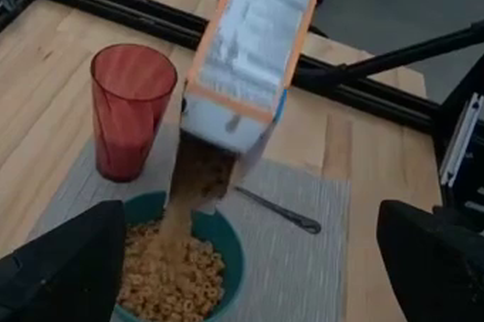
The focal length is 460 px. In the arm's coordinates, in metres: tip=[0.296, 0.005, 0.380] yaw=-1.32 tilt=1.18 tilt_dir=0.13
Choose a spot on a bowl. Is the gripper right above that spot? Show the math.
Bowl: pixel (176, 275)
Spot straight below the gripper: below the image
Gap right in the image: about 0.035 m
Gap up in the image: about 0.178 m
Image right, in the arm's axes = (cos(yaw), sin(yaw)) = (cos(-1.32), sin(-1.32)) = (0.248, -0.969)
Image up, in the arm's axes = (-sin(yaw), cos(yaw)) = (0.969, 0.248)
Move = gap right * image right + gap up * image up = 0.035 * (0.248, -0.969) + 0.178 * (0.969, 0.248) = (0.181, 0.010) m
Goal = tip + move = (0.296, 0.005) + (0.181, 0.010) = (0.477, 0.015) m
Length of the move = sqrt(0.181^2 + 0.010^2) = 0.181 m
Lined up (within 0.02 m)? 0.181 >= 0.02, so no
